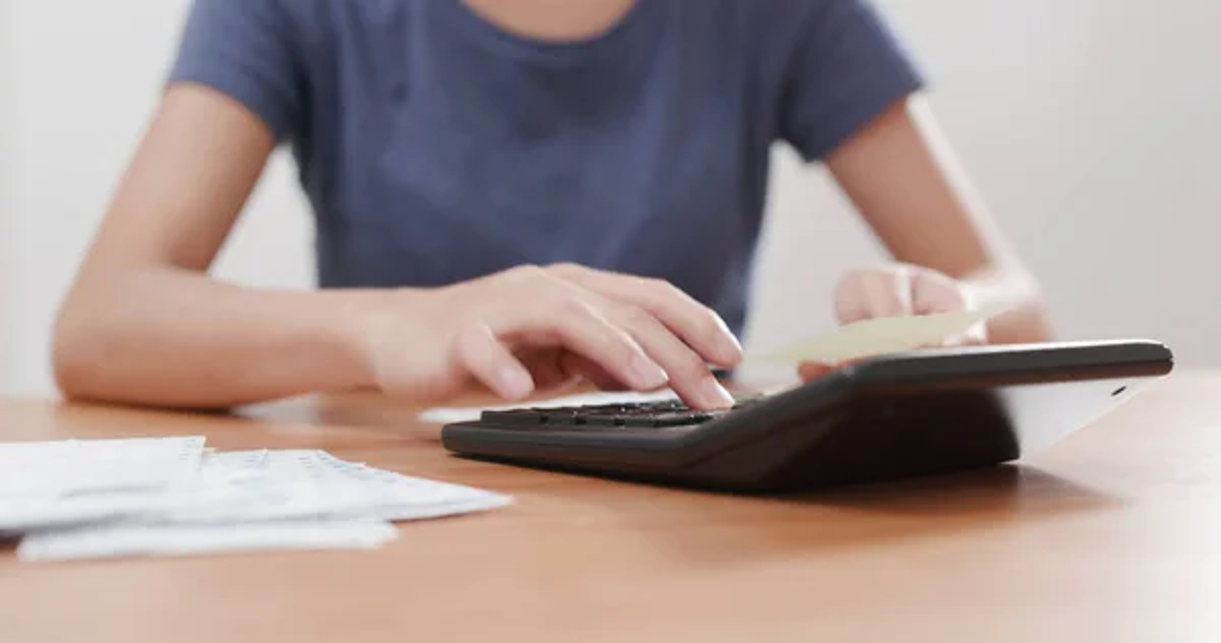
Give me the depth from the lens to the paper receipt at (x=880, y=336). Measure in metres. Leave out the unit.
0.591

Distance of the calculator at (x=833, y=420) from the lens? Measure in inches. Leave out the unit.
18.9

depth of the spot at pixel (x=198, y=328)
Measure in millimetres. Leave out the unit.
770

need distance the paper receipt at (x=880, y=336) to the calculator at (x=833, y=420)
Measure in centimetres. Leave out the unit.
11.5

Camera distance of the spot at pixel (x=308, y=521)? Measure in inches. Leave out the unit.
18.3

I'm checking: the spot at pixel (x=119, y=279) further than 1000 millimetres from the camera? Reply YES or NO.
NO

